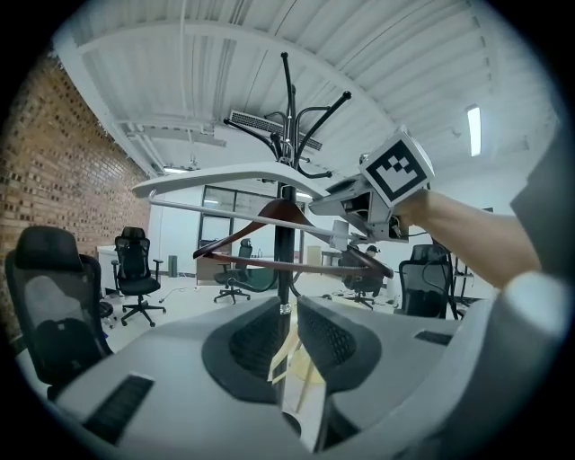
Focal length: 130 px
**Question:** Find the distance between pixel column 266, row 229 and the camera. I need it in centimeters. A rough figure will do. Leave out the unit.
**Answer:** 688

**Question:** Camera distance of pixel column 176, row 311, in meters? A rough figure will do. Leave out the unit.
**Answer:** 2.22

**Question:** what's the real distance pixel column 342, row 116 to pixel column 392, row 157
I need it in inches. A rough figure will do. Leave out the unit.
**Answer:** 131

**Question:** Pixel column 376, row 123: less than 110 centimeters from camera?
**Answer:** No.

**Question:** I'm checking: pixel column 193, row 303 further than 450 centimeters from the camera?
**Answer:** No.

